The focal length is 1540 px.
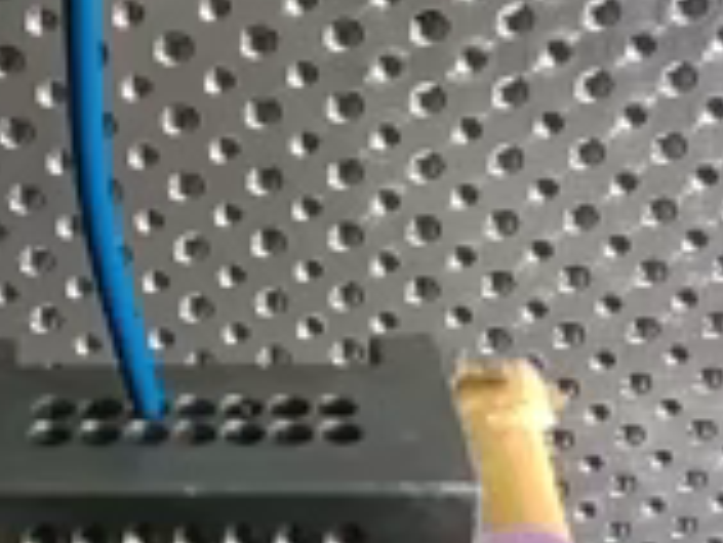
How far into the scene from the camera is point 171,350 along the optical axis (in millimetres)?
414

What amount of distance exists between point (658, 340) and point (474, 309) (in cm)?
5.1

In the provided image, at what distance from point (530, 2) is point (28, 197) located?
0.131 m

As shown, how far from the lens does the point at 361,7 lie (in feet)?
1.168

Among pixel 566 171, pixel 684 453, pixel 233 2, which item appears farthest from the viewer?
pixel 684 453

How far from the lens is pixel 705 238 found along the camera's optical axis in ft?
1.346

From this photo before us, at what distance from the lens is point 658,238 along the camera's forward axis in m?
0.407

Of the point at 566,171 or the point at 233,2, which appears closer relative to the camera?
the point at 233,2

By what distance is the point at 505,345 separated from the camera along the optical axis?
42.7 cm

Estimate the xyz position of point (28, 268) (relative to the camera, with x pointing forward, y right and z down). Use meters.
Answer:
(0.391, -0.086, 0.000)

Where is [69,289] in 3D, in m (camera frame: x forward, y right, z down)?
(0.399, -0.076, 0.005)

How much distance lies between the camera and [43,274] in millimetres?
391

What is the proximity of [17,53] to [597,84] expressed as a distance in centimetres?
14.0

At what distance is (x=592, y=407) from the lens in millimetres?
447

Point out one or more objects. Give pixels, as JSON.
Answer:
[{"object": "blue cable", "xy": [79, 2]}, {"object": "grey connector block", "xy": [192, 509]}]

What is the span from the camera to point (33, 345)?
0.406 metres

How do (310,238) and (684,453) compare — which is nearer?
(310,238)

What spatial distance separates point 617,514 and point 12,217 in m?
0.201
